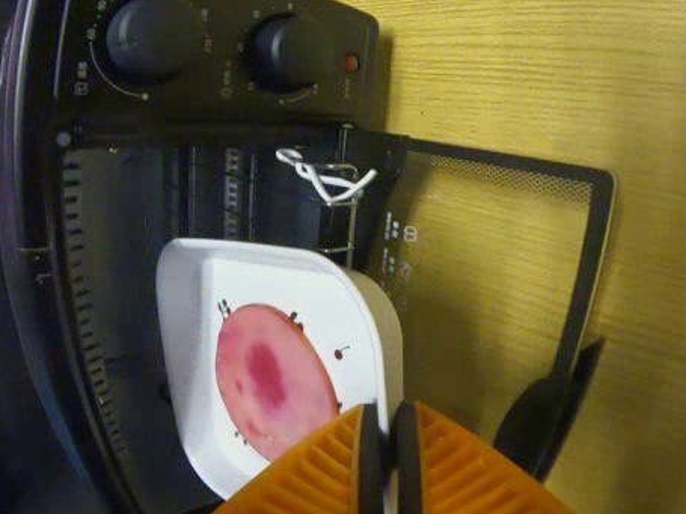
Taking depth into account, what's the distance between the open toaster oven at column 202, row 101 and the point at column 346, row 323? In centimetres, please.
10.8 cm
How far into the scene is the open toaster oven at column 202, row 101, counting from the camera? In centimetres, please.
17.6 cm
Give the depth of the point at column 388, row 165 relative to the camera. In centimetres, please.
22.6 cm
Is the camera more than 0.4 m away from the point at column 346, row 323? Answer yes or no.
No
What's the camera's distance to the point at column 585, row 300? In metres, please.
0.201 m
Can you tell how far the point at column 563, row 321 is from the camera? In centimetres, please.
22.0 cm
